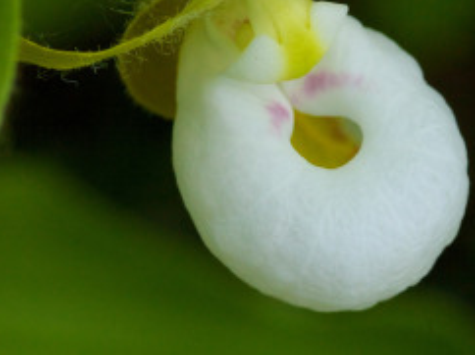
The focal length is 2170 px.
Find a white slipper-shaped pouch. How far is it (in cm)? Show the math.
Pixel: (307, 199)
Opposite edges: (177, 128), (460, 214)
Size in the image = √((460 - 177)² + (214 - 128)²) = 296 px
Actual size ≈ 1.7 cm
Depth = focal length · actual size / size in the image = 2170 · 1.7 / 296 = 12.5 cm
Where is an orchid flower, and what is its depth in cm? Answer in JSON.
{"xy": [303, 95], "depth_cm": 13.1}
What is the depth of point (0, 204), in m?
0.180
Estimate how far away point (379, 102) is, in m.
0.129
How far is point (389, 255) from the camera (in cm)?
12.3
